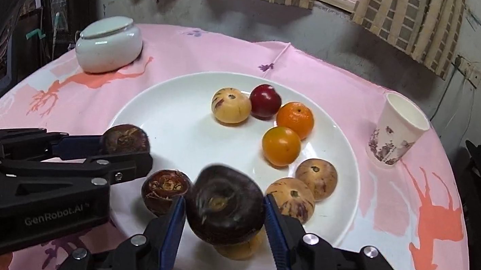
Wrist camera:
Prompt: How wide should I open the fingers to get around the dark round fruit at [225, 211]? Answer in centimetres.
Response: From the image, the width of the dark round fruit at [225, 211] is estimated at 4.1 cm.

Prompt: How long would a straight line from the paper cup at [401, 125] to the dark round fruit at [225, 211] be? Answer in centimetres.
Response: The segment joining the paper cup at [401, 125] and the dark round fruit at [225, 211] has a length of 22.0 cm.

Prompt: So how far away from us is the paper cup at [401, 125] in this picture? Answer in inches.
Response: From the viewpoint of this photo, the paper cup at [401, 125] is 6.9 in away.

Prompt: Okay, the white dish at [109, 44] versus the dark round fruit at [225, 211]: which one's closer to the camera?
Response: Of the white dish at [109, 44] and the dark round fruit at [225, 211], the one in front from the camera's view is the dark round fruit.

